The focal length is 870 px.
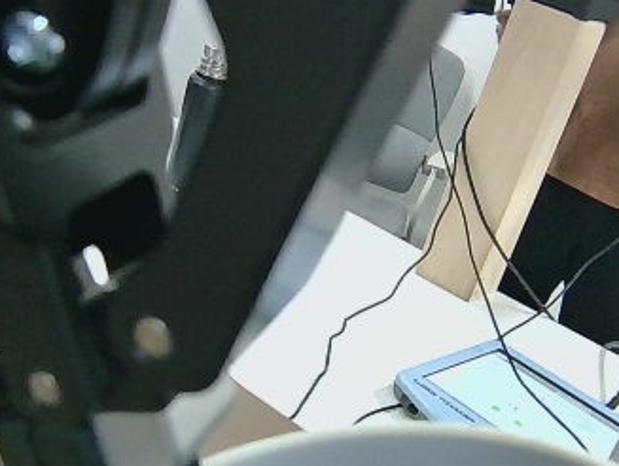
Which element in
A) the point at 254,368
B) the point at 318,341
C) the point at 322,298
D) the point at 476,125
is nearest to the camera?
the point at 254,368

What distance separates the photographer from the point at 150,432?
0.125 meters

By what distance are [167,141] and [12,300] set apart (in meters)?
0.031

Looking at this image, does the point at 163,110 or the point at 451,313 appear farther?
the point at 451,313

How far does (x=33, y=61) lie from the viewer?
103 millimetres

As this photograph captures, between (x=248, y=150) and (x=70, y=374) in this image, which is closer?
(x=248, y=150)

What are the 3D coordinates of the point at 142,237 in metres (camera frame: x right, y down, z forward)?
(-0.024, 0.001, 0.125)

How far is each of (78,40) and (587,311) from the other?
1523 millimetres

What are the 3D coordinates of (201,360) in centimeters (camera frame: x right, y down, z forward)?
(-1.4, 1.7, 11.3)

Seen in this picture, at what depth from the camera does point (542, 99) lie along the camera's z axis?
1131mm

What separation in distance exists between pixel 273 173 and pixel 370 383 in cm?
86.3

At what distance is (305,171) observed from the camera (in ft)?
0.312

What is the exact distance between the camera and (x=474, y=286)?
1.212 metres

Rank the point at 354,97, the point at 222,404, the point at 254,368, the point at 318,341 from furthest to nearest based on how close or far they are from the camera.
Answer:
the point at 318,341, the point at 254,368, the point at 222,404, the point at 354,97

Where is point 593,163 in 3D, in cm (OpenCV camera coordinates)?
(47.0, -11.4, 146.2)

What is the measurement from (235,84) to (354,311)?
3.301ft

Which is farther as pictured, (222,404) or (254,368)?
(254,368)

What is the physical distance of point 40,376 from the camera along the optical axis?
0.123 m

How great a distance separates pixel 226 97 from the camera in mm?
96

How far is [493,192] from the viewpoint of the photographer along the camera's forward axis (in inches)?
46.69

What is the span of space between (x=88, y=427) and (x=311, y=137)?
0.060 meters

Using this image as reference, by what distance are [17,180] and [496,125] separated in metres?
1.107

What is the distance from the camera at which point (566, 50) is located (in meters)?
1.104
